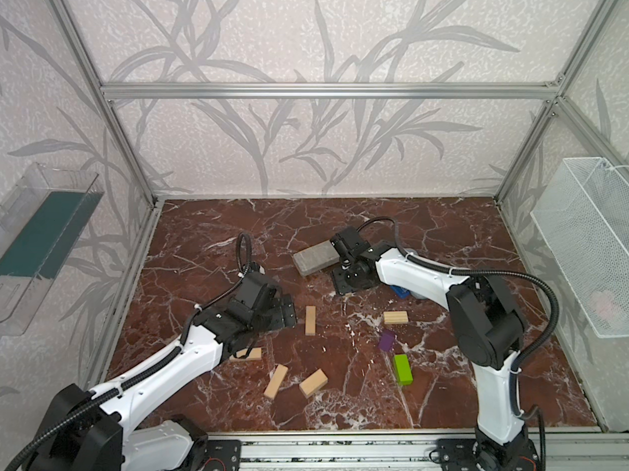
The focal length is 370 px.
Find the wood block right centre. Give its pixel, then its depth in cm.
(390, 316), 95.8 cm
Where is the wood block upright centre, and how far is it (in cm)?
(311, 326), 94.0 cm
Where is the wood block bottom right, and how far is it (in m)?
(319, 379), 0.838 m
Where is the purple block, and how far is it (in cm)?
(387, 341), 91.6 cm
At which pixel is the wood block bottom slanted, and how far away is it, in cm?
(281, 370), 86.7 cm
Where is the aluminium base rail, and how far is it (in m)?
(317, 460), 0.763 m
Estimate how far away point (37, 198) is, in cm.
77.1
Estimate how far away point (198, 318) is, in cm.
59.5
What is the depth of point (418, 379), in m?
0.86
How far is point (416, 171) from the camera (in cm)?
121.8
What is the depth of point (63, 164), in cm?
85.9
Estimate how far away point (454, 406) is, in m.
0.83
